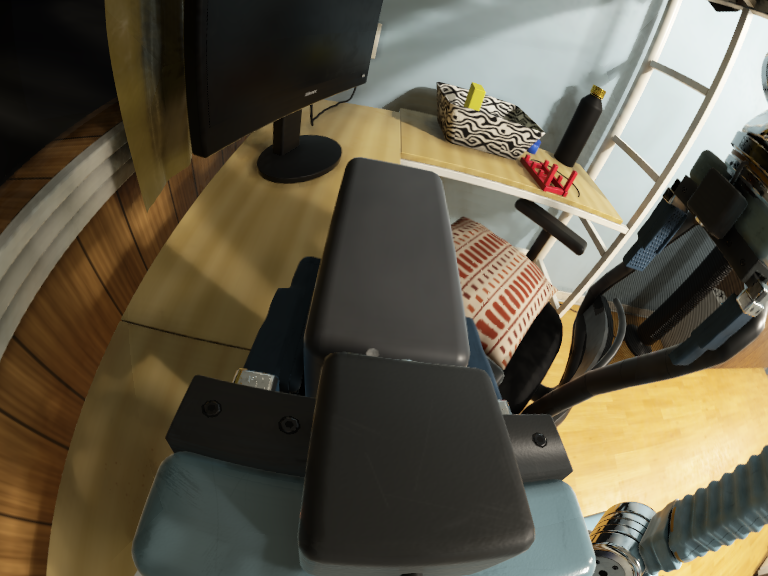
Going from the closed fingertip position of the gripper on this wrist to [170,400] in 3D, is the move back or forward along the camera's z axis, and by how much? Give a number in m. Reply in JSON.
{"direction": "forward", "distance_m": 0.102}

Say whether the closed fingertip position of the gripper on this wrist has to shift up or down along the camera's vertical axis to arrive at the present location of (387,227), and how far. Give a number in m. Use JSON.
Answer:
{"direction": "up", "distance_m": 0.022}

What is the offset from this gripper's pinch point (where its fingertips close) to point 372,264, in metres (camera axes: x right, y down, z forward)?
(0.002, -0.009, -0.063)

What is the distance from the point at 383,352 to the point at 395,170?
0.284ft

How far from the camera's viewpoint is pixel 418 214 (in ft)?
0.380

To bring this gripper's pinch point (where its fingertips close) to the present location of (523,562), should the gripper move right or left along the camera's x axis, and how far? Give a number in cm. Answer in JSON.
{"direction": "right", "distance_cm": 3.2}

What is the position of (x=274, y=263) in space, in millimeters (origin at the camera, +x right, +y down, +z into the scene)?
(-139, -31, 399)

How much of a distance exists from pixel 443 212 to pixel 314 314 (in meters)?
0.066

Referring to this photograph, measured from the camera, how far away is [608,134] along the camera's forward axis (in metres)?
0.842

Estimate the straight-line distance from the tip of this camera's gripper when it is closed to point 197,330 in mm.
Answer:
258

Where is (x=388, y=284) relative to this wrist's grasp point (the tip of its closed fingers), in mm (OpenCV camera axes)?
(7, -3, -67)

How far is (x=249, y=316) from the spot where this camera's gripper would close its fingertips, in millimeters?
236

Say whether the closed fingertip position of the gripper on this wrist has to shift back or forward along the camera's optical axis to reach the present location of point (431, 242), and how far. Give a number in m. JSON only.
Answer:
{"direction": "back", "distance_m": 0.051}

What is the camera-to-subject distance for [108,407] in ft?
0.763

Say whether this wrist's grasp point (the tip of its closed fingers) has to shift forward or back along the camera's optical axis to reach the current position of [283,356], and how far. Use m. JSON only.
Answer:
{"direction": "back", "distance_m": 0.067}

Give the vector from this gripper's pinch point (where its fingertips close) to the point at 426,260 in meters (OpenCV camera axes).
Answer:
(0.019, -0.010, -0.057)

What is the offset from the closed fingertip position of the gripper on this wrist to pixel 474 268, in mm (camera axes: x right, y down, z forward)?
(189, -41, 488)

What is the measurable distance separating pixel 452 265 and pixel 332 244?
0.038 m

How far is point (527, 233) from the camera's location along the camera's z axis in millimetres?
1279

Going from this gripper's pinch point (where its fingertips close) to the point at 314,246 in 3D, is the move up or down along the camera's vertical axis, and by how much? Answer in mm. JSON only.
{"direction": "up", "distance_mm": 58}
